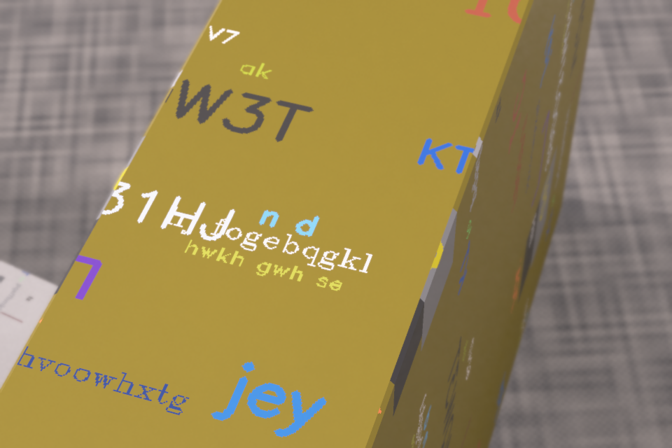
Camera distance of point (488,421)? Measure in centimeters.
43.9 centimetres
How far would I have to move to get from point (488,421) to point (418,131) in a straight line? Measure in centimeters.
17.8 centimetres
Which is farther away in this picture, point (105,325) or point (50,285)?
point (50,285)
Depth check: which is nearer the camera, point (327,93) or point (671,19)?
point (327,93)
Work out how far point (449,248) is from the camera's viewpoint. Measure in centimeters.
27.0 centimetres
distance point (50,285) and point (449,248)
Measure in centimeters.
22.7 centimetres
